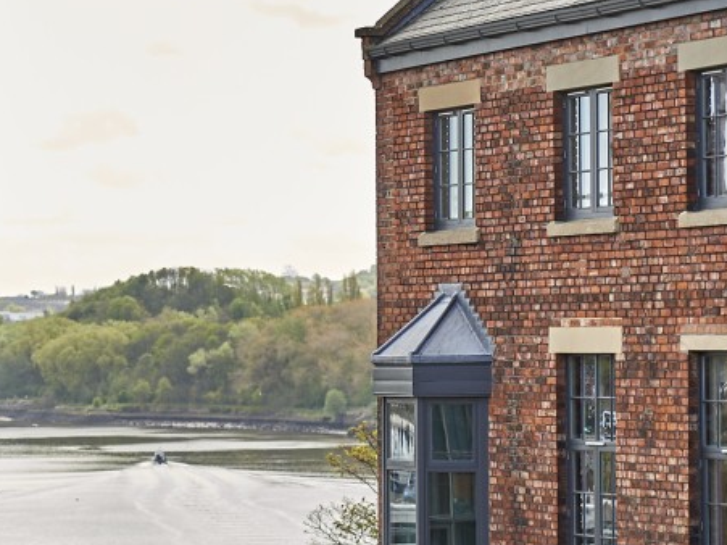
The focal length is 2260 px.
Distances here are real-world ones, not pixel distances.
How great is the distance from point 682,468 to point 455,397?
347 centimetres

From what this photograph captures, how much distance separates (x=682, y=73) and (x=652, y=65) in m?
0.52

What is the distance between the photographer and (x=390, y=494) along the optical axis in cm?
2671

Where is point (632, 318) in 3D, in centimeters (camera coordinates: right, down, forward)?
(286, 49, 2443)

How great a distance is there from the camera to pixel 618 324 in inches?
969

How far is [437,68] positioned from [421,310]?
292cm

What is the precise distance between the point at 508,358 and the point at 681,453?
302cm

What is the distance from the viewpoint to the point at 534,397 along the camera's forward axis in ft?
84.5

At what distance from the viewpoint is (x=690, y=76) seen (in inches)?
937

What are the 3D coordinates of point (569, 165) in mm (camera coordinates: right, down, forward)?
(2305, -1203, 25604)

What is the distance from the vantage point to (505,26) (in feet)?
85.4

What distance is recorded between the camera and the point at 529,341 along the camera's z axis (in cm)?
2580

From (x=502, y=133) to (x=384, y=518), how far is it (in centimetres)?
471

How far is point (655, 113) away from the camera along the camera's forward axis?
24158 mm

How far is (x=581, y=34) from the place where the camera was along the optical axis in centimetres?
2521

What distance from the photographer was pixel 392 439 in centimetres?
2688

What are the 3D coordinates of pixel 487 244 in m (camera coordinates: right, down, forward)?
(1.44, -0.33, 26.46)

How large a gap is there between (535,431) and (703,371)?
2649 mm
